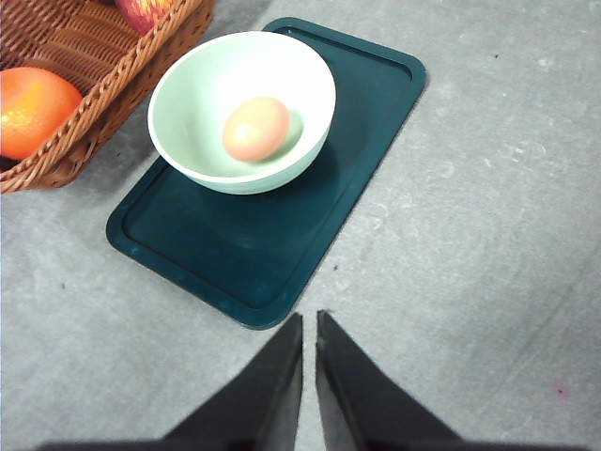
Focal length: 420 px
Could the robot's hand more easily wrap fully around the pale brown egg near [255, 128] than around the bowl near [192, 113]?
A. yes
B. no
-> A
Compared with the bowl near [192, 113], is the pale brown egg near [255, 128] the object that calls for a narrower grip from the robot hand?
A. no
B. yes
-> B
